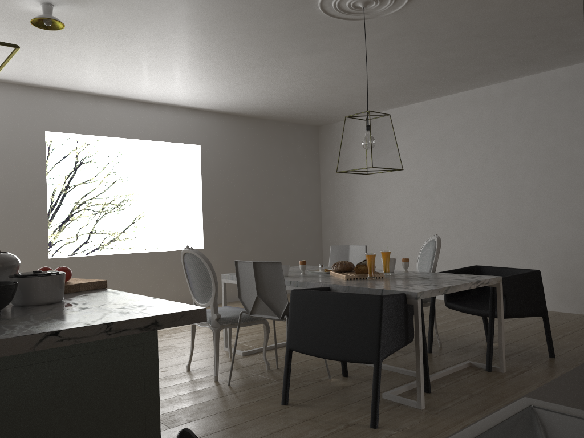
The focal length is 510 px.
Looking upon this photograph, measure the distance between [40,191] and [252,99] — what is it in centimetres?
241

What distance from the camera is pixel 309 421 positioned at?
2.41 m

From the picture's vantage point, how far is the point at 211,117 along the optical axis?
6255 millimetres

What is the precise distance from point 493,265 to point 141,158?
4.21 m

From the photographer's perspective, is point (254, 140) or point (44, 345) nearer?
point (44, 345)

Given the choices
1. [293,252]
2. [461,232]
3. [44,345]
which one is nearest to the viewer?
[44,345]

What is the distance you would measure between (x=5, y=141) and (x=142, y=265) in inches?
72.0

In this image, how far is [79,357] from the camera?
1242 millimetres

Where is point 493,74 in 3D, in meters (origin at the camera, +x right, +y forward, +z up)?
(2.02, 5.07, 1.44)

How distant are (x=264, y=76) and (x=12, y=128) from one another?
8.05ft

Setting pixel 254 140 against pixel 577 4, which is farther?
pixel 254 140

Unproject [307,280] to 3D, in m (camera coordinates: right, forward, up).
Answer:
(0.10, 3.23, -0.39)

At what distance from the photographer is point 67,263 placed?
509 centimetres

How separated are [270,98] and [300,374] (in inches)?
136

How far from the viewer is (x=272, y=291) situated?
285 cm

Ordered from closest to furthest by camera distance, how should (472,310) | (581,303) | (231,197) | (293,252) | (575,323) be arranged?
(472,310) < (575,323) < (581,303) < (231,197) < (293,252)

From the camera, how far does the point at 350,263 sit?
3.40 metres

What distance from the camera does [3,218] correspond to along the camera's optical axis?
473 centimetres

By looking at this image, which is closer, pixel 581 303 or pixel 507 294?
pixel 507 294

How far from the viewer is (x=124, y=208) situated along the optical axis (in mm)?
5915

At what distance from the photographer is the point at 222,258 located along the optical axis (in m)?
6.30

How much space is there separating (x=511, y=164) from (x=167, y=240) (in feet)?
13.3

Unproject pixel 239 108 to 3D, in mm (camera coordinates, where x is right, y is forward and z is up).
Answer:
(-641, 6143, 1340)
